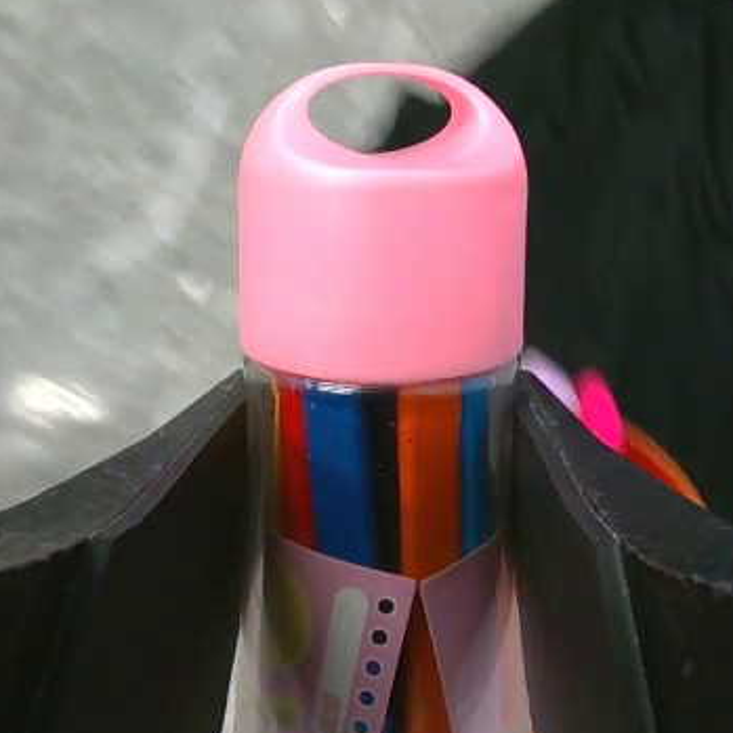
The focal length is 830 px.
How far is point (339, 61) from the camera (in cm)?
49.5
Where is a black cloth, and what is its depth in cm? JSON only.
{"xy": [692, 145], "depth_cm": 41.3}
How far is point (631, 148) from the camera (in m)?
0.43
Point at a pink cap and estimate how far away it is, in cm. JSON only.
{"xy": [383, 261], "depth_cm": 10.5}
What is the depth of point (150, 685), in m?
0.09
